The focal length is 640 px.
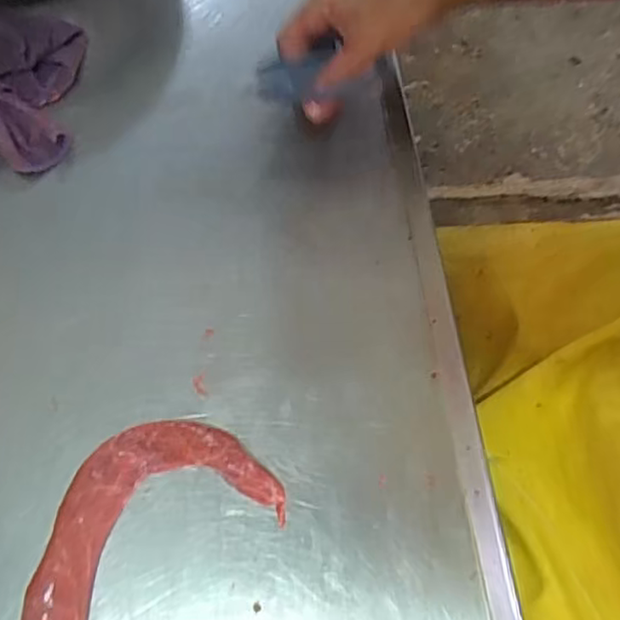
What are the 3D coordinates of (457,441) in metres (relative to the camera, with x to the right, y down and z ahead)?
(0.095, 0.086, 0.444)

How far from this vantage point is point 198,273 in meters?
0.484

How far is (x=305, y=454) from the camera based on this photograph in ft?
1.436

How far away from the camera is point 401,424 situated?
45.0 centimetres

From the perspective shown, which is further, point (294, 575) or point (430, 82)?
point (430, 82)

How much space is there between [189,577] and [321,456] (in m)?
0.112

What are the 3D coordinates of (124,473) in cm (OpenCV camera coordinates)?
(-12.2, 10.6, 41.5)

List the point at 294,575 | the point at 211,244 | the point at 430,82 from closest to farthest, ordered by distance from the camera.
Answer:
the point at 294,575, the point at 211,244, the point at 430,82

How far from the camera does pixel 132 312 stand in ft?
1.554

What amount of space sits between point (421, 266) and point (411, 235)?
0.086 feet

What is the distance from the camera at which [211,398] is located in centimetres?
44.7

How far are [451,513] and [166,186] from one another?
0.315 m

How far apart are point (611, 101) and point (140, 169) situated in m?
1.433

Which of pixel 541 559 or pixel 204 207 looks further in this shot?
pixel 204 207

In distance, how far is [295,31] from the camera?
47.9 centimetres

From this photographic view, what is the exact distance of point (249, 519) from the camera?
1.381ft

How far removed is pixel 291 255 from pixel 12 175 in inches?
9.47

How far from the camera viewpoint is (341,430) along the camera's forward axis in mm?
446

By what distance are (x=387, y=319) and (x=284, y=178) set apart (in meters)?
0.144

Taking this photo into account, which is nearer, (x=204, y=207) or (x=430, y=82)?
(x=204, y=207)

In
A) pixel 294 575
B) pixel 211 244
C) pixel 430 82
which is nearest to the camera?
pixel 294 575

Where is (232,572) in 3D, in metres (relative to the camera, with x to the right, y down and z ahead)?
(-0.051, 0.163, 0.408)

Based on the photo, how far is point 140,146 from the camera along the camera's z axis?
1.649 feet
